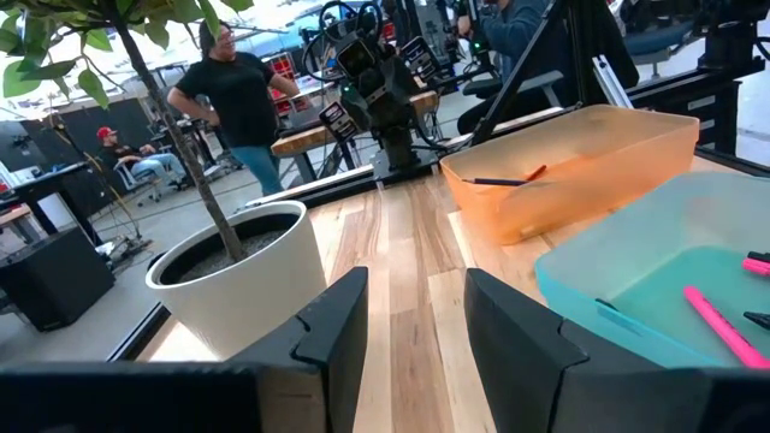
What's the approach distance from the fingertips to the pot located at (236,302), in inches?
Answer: 5.5 inches.
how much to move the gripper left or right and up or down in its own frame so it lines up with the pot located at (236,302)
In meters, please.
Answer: 0.117 meters to the left, then 0.092 meters down.
